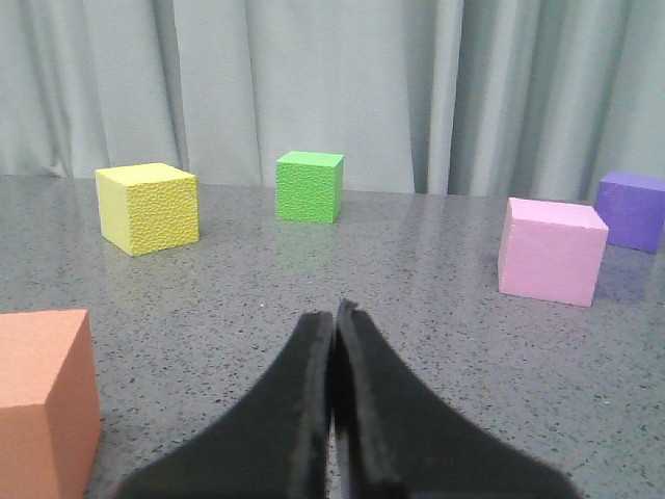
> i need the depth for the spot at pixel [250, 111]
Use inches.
Looks like 24.4 inches.
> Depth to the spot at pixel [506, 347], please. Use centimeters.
Maybe 31.1 centimeters.
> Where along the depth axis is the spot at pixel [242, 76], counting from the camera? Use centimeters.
The depth is 60.3 centimeters.
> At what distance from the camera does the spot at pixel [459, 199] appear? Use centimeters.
It's about 63.5 centimeters away.
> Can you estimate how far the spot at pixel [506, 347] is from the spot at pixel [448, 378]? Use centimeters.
They're about 5.4 centimeters apart.
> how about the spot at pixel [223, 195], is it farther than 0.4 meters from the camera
Yes
